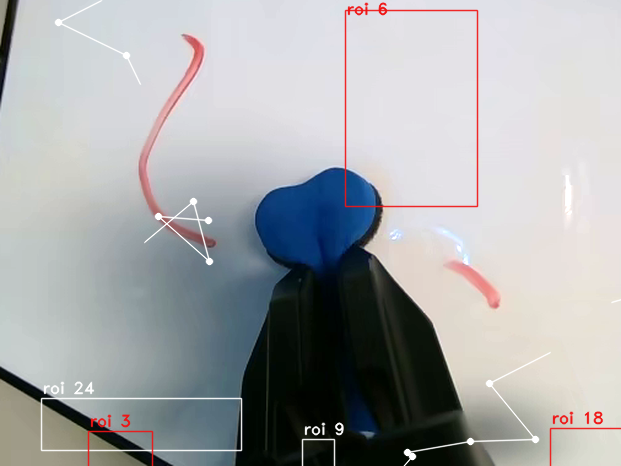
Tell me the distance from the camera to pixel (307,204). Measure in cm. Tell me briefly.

Approximately 13.4cm.

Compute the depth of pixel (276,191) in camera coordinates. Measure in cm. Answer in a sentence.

The camera is 15.1cm from pixel (276,191).

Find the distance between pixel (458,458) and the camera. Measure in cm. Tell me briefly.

6.1cm or so.

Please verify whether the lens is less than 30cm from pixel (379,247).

yes

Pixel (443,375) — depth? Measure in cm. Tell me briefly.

Roughly 8.3cm.

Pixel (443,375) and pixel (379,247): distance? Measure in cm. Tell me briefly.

About 6.6cm apart.

